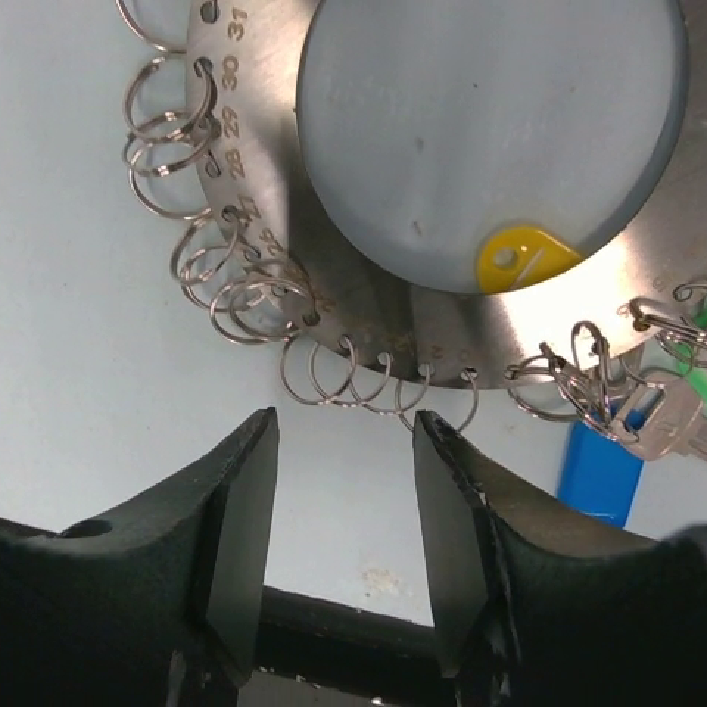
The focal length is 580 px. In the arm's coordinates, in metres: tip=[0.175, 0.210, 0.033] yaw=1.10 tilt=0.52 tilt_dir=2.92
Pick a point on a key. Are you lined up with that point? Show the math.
Key: at (675, 427)
Spot straight below the gripper: (356, 386)
Error right in the image ≈ 0.092 m
Error up in the image ≈ -0.009 m
Image right, in the arm's axes = (cos(yaw), sin(yaw)) = (cos(1.10), sin(1.10)) = (0.454, 0.891)
Image up, in the arm's axes = (-sin(yaw), cos(yaw)) = (-0.891, 0.454)
Move = error right * image right + error up * image up = 0.092 * (0.454, 0.891) + (-0.009) * (-0.891, 0.454) = (0.050, 0.078) m
Target = tip + move = (0.175, 0.210) + (0.050, 0.078) = (0.225, 0.288) m
Length of the move = sqrt(0.050^2 + 0.078^2) = 0.093 m
Lined up (within 0.02 m)? 0.093 >= 0.02, so no
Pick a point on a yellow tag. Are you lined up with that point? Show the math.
Yellow tag: at (522, 257)
Spot straight below the gripper: (356, 386)
Error right in the image ≈ 0.044 m
Error up in the image ≈ 0.040 m
Image right, in the arm's axes = (cos(yaw), sin(yaw)) = (cos(1.10), sin(1.10)) = (0.454, 0.891)
Image up, in the arm's axes = (-sin(yaw), cos(yaw)) = (-0.891, 0.454)
Move = error right * image right + error up * image up = 0.044 * (0.454, 0.891) + 0.040 * (-0.891, 0.454) = (-0.016, 0.057) m
Target = tip + move = (0.175, 0.210) + (-0.016, 0.057) = (0.159, 0.267) m
Length of the move = sqrt((-0.016)^2 + 0.057^2) = 0.059 m
Lined up (within 0.02 m)? 0.059 >= 0.02, so no
